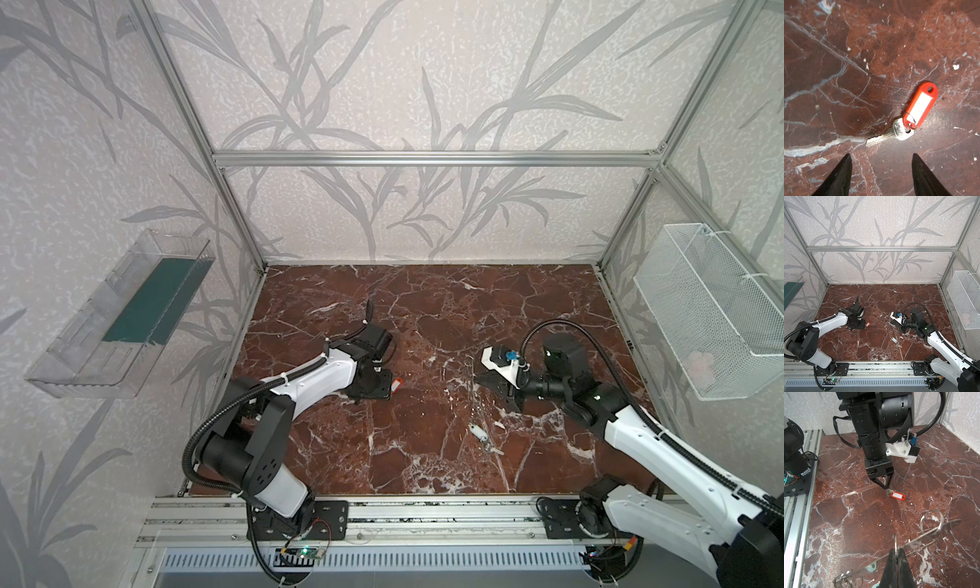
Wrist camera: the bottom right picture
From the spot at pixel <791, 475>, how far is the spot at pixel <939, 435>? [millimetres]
Straight line: 693 mm.

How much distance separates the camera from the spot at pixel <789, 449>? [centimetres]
The depth is 34 cm.

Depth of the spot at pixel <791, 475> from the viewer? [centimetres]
41 cm.

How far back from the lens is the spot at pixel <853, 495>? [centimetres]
That's 37 cm.

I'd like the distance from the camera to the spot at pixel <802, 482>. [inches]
16 in.

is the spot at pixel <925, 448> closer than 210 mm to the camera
nope

